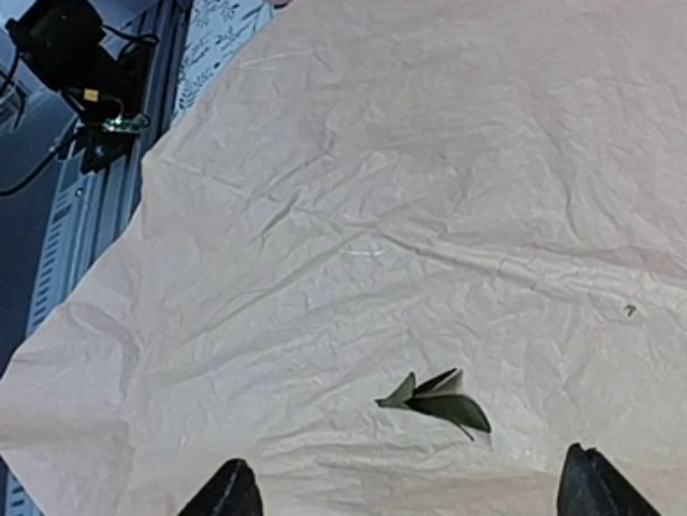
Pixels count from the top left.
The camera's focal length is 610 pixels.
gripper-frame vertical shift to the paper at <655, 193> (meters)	down by 0.047
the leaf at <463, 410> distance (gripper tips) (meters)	0.179
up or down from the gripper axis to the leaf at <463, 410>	down
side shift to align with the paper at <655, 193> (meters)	right by 0.127
